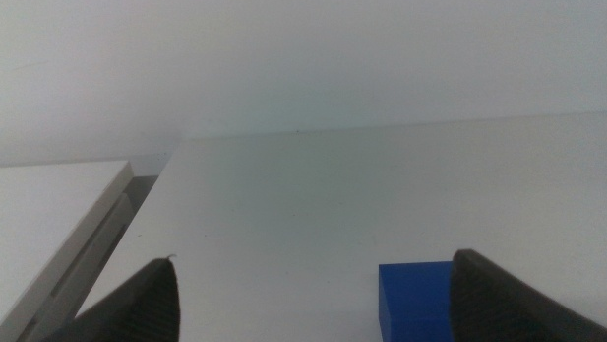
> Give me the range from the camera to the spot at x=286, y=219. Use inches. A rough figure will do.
18 inches
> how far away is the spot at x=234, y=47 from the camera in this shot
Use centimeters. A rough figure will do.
58 centimeters
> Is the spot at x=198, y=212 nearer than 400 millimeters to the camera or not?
Nope
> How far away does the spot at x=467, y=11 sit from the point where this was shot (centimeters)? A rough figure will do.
55 centimeters
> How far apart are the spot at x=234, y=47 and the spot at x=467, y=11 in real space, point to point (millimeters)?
293 millimeters
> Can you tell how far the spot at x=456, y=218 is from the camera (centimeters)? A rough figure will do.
43 centimeters
